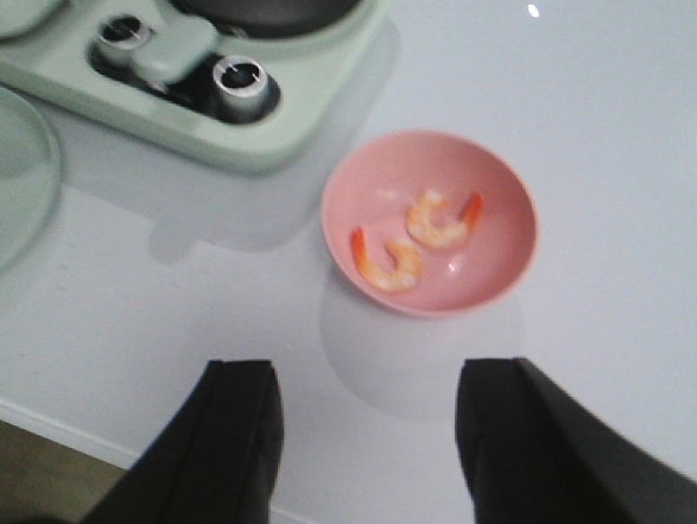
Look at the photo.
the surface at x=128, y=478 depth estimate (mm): 88
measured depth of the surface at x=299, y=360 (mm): 368
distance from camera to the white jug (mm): no white jug visible
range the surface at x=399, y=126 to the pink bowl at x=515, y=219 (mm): 132
